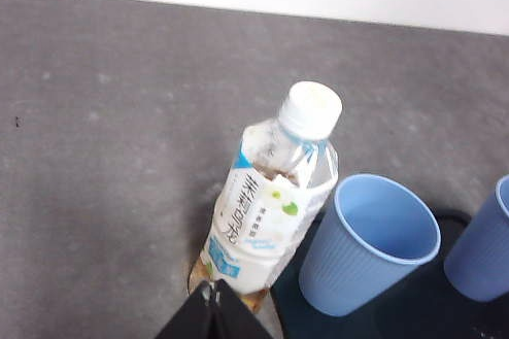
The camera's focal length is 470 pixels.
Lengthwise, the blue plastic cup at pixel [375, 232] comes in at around 4.7 inches.
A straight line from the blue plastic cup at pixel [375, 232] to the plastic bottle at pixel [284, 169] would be 6.8 inches long.
